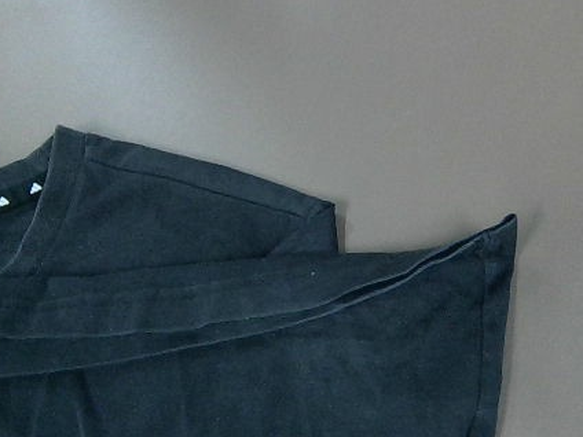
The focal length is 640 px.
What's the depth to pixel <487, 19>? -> I'd say 330 mm.
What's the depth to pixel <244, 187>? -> I'd say 325 mm.
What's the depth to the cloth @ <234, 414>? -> I'd say 291 mm.
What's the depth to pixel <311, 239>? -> I'd say 307 mm.
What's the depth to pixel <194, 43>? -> I'd say 369 mm.
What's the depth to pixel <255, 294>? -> I'd say 304 mm.
